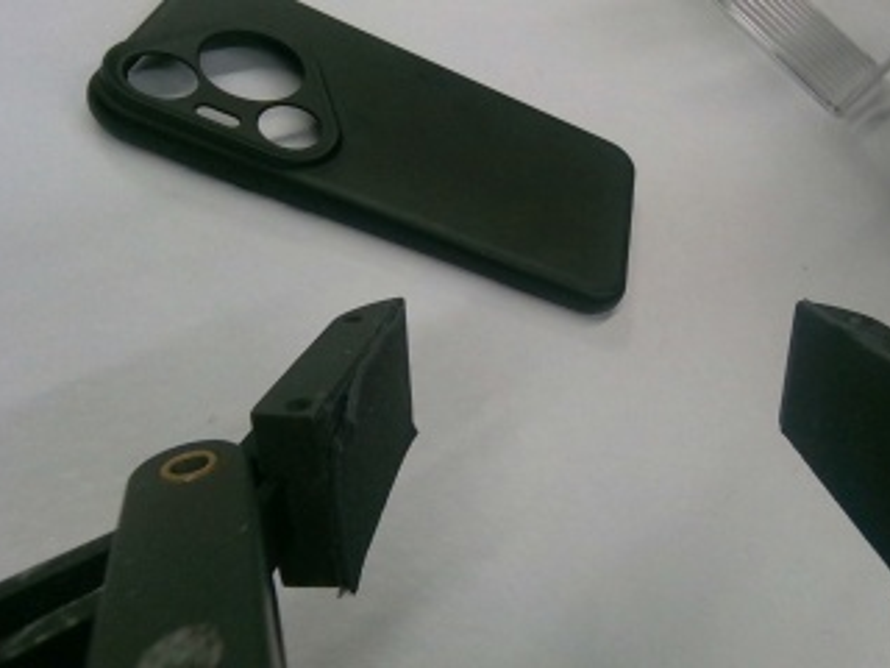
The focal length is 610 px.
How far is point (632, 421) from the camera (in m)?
0.19
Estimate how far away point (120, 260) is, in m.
0.15
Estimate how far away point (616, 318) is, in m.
0.21
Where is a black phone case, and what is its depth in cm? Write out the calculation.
Pixel: (440, 165)
Edge pixels: (129, 38), (628, 238)
Apparent size = sqrt((628 - 129)**2 + (238 - 38)**2) = 538 px
True size ~ 16.1 cm
Distance = focal length * true size / apparent size = 610 * 16.1 / 538 = 18.3 cm
